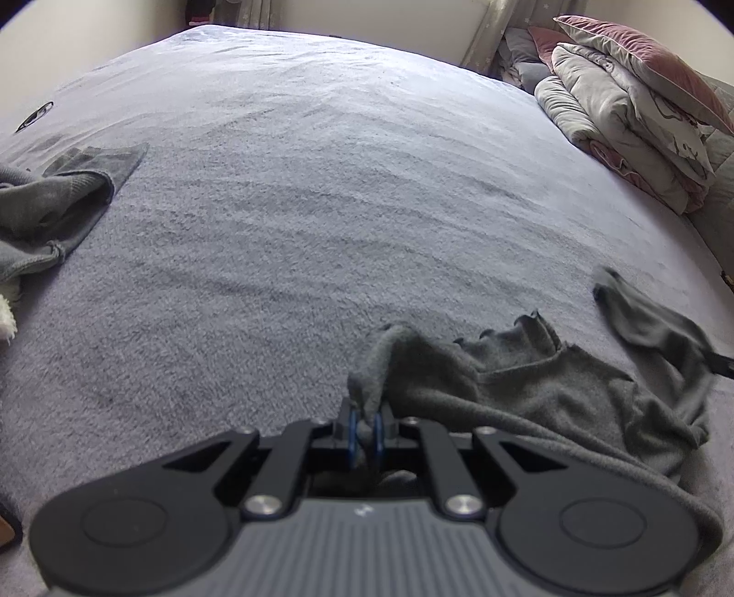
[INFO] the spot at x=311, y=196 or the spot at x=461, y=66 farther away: The spot at x=461, y=66.
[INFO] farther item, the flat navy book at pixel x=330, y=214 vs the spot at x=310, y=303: Flat navy book not visible.
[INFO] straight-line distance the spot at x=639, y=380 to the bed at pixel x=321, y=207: 12.7 inches.
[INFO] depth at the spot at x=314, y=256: 9.4 inches.
